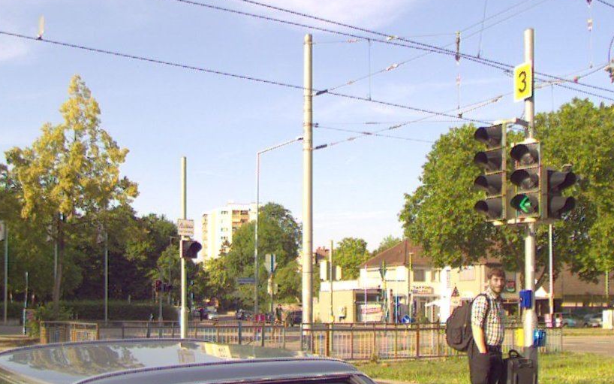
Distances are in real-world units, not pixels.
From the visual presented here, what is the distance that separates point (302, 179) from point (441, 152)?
37267 millimetres

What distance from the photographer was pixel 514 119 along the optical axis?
29.7 ft

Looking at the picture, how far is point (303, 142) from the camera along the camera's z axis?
874 inches

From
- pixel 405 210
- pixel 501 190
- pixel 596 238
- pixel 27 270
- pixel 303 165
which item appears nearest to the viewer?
pixel 501 190

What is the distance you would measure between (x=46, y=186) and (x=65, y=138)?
4779 millimetres

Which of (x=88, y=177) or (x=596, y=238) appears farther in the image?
(x=596, y=238)

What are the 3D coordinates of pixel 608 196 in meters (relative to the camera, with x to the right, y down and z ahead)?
(20.99, 0.53, 55.18)

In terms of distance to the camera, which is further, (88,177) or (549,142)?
(549,142)

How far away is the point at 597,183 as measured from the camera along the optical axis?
2190 inches

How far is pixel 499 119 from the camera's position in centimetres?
897

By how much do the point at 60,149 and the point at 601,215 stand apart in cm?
3900

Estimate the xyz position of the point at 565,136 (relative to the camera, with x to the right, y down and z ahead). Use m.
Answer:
(18.17, -3.58, 55.96)

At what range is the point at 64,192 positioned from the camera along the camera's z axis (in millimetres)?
28707

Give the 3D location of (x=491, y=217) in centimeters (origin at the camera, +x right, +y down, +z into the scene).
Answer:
(211, 31, 890)

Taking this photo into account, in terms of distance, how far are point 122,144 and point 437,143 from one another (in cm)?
3045

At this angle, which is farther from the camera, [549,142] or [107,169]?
[549,142]

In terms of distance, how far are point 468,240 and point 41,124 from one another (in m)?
40.1

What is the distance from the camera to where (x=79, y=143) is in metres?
32.7

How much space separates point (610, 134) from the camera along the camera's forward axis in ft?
180

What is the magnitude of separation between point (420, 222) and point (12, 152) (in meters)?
34.9

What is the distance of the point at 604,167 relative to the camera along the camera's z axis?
55801 millimetres

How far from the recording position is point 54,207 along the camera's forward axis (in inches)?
1304

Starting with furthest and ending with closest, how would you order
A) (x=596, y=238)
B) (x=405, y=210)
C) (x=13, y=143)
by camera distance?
1. (x=405, y=210)
2. (x=596, y=238)
3. (x=13, y=143)
